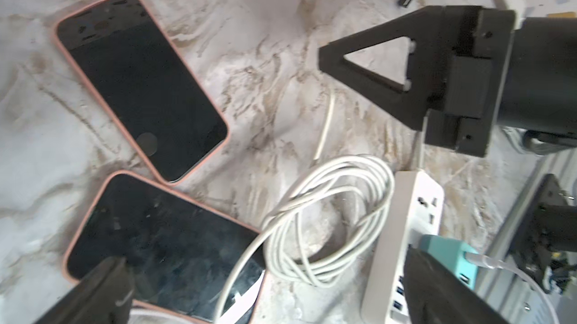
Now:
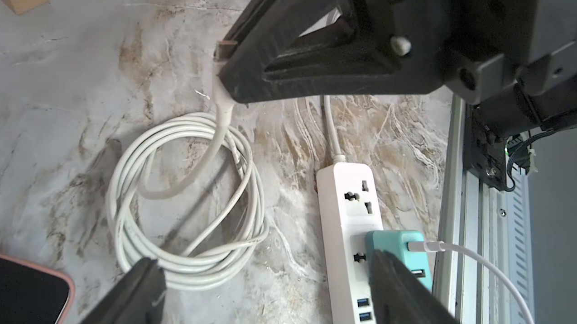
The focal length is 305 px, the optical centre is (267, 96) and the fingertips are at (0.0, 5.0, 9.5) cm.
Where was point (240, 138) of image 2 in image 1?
[351, 109]
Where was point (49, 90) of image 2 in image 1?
[252, 0]
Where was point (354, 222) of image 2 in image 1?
[418, 221]
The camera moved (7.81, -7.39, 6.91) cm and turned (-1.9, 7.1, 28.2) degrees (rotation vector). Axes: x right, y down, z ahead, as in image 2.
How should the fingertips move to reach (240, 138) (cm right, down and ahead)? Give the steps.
Match in image 1: (351, 109)
Lens distortion: small
With the camera's turn undone = (351, 109) rotated by (1.9, -7.1, -28.2) degrees = (307, 68)
Shift in y = 68 - 138 = -70 px
Pixels from centre = 68 - 96 = -28 px
Depth = (focal length · move down - pixels from centre · move ahead) / shift = (305 · (-7.39) - (-28) · 6.91) / (-70) = (-2253.95 - (-193.48)) / (-70) = -2060.47 / (-70) = 29.4 cm
Right of the camera ≈ -2.6 cm
Down from the camera ≈ 3.8 cm
From the fingertips = (right, down, depth) - fingertips = (-2.6, 3.8, 29.4) - (0.0, 5.0, 9.5) = (-2.6, -1.2, 19.9) cm
Is that point where the fingertips would close? no
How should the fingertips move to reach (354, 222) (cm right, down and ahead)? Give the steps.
Match in image 1: (418, 221)
Lens distortion: small
With the camera's turn undone = (418, 221) rotated by (1.9, -7.1, -28.2) degrees = (409, 132)
Shift in y = 132 - 222 = -90 px
Pixels from centre = 132 - 96 = 36 px
Depth = (focal length · move down - pixels from centre · move ahead) / shift = (305 · (-7.39) - 36 · 6.91) / (-90) = (-2253.95 - 248.76) / (-90) = -2502.71 / (-90) = 27.8 cm
Right of the camera ≈ 8.0 cm
Down from the camera ≈ 10.7 cm
From the fingertips = (right, down, depth) - fingertips = (8.0, 10.7, 27.8) - (0.0, 5.0, 9.5) = (8.0, 5.7, 18.3) cm
Is that point where the fingertips would close? no
